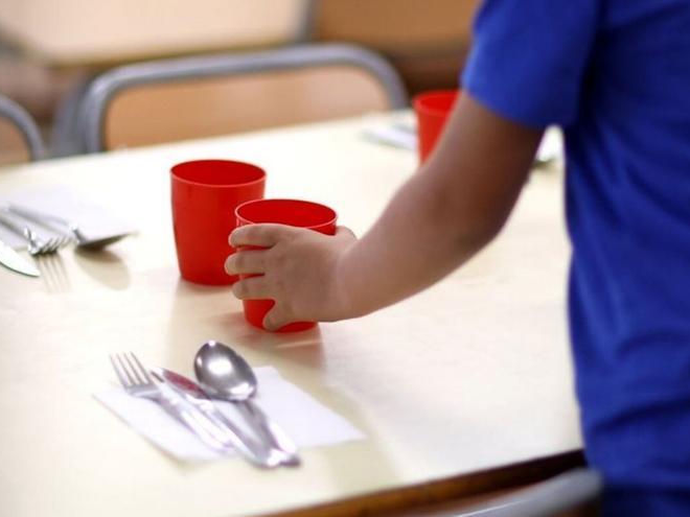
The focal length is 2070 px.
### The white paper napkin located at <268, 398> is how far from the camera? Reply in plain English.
Somewhere near 1.35 m.

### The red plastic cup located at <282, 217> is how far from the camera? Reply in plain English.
Somewhere near 1.54 m.

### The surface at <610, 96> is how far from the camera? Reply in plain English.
Somewhere near 1.25 m.

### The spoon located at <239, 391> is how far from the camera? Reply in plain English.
Somewhere near 1.35 m.

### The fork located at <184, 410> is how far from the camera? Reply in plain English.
Somewhere near 1.33 m.

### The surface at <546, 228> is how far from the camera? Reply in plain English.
Somewhere near 1.72 m.

